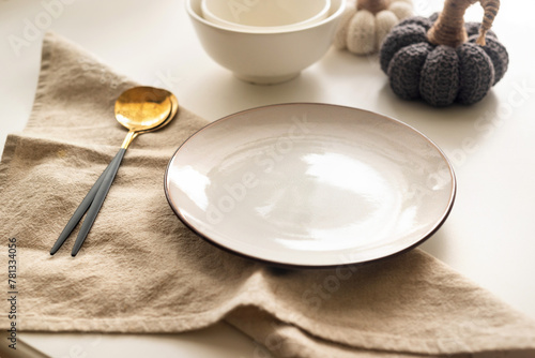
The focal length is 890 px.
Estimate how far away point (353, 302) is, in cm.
72.9
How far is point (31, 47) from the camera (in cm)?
111.1
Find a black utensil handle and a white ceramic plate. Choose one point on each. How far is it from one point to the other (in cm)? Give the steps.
Black utensil handle: at (97, 202), depth ≈ 83.2 cm
White ceramic plate: at (310, 184), depth ≈ 83.7 cm
Difference across the image ≈ 19.9 cm
Depth difference = 83.7 − 83.2 = 0.5 cm
Straight-line distance = √(difference across the image² + depth difference²) = √(19.9² + 0.5²) = 19.9 cm
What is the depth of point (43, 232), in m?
0.807
